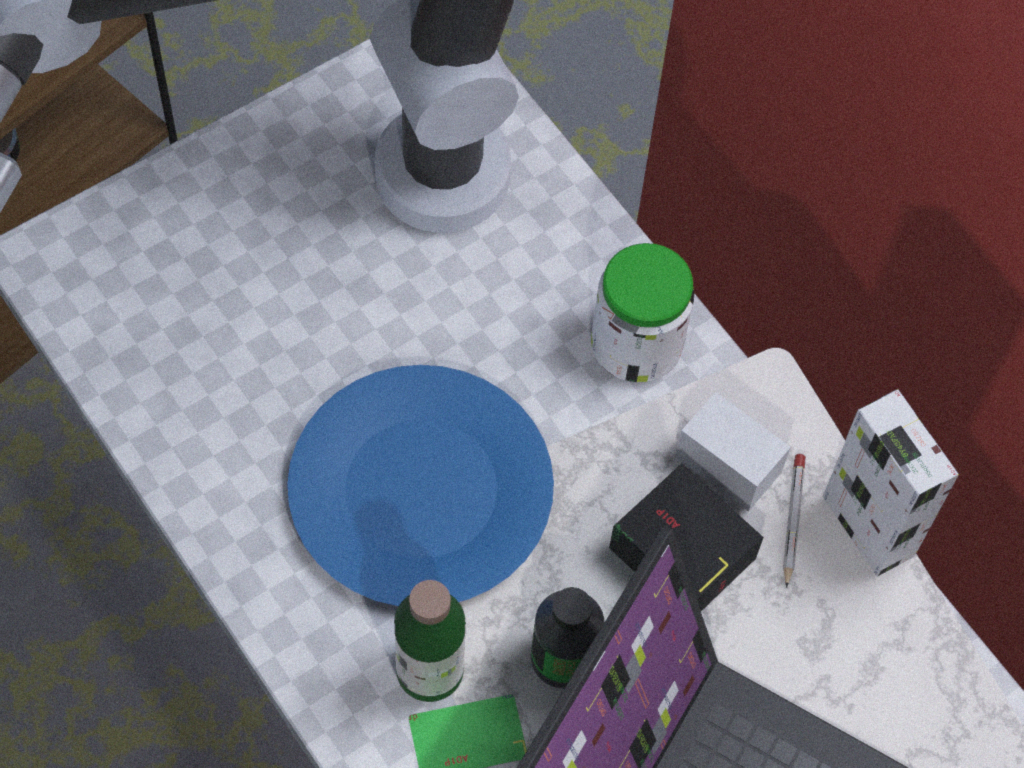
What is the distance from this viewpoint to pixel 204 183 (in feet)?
6.15

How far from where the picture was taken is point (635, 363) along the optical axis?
5.785 feet

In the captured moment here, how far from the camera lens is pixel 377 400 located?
177.0 cm

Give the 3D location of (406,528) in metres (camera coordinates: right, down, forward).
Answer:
(-0.087, 0.119, 1.726)

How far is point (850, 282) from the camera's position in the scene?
2.27 metres

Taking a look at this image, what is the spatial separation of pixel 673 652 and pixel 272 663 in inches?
12.82

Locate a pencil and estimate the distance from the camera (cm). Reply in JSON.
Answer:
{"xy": [793, 516], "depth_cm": 173.8}

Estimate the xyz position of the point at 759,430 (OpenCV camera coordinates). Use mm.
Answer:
(204, 38, 1725)

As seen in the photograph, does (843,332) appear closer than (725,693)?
No

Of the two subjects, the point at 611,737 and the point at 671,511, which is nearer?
the point at 611,737

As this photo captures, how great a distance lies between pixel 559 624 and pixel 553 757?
14.6 centimetres

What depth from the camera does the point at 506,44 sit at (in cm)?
308.7

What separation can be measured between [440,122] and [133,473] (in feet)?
1.27

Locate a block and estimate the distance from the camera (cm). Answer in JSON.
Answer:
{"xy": [732, 451], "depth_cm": 171.5}

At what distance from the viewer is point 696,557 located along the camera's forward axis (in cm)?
167.6

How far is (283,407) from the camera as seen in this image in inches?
69.96

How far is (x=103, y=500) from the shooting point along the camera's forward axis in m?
2.73

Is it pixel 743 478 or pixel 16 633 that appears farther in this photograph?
pixel 16 633

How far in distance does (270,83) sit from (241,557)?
4.768ft
